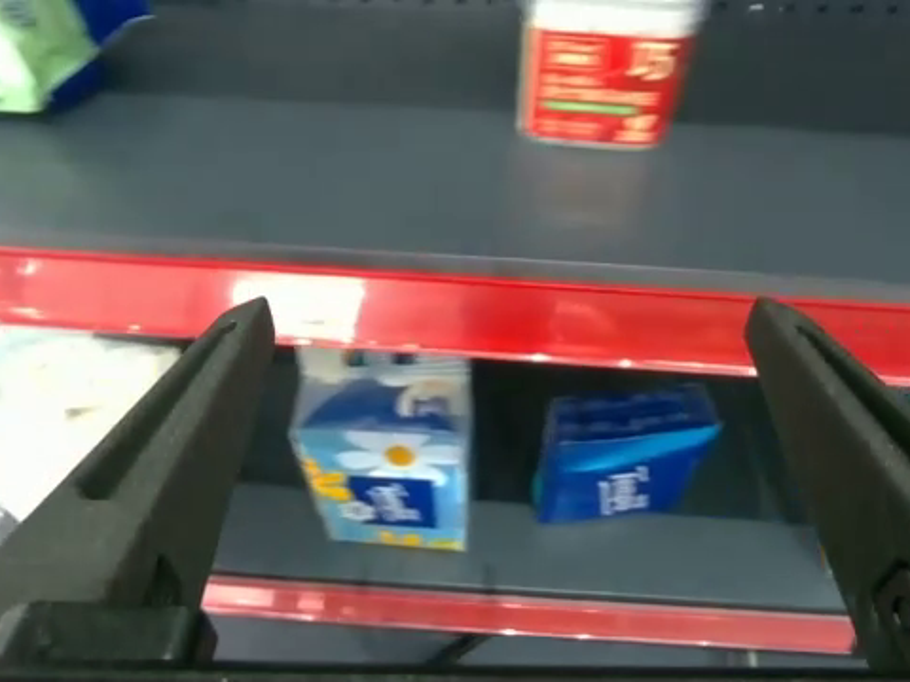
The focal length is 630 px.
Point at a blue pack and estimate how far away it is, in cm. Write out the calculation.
Location: (624, 455)
Opposite edges: (541, 462), (714, 443)
Apparent size = sqrt((714 - 541)^2 + (462 - 443)^2) = 174 px
Physical size ≈ 16.0 cm
Distance from the camera = focal length * physical size / apparent size = 630 * 16.0 / 174 = 57.9 cm
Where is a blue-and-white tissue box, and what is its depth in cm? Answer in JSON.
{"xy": [391, 455], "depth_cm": 51.3}
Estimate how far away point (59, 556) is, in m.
0.07
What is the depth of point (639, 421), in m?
0.56
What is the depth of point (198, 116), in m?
0.39
